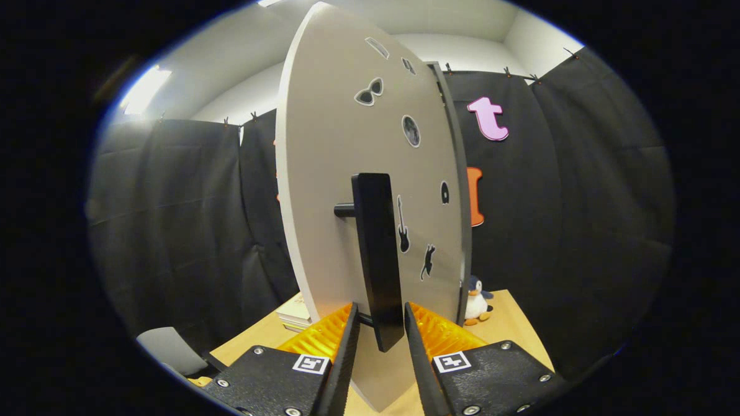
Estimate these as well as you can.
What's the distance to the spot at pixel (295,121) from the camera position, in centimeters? About 11.8 centimeters
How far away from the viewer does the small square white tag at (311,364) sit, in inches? About 2.3 inches
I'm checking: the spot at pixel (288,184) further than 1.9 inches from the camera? Yes
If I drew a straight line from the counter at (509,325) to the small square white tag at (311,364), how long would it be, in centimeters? About 73.0 centimeters
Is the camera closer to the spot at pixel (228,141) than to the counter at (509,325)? No
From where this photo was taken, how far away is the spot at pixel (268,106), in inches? About 41.8 inches
